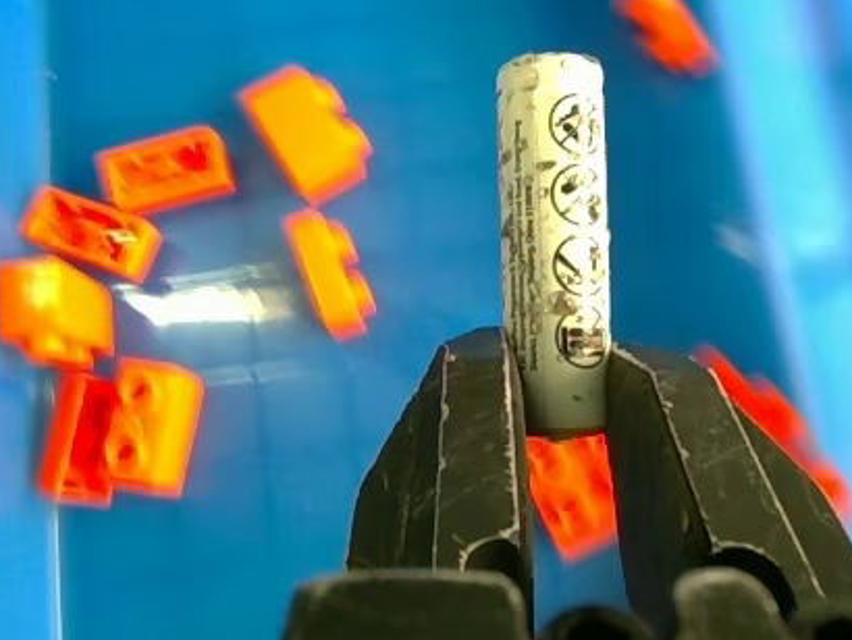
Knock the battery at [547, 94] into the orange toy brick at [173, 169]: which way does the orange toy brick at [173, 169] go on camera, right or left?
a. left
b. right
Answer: a
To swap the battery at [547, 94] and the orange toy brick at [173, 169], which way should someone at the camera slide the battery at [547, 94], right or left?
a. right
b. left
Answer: b
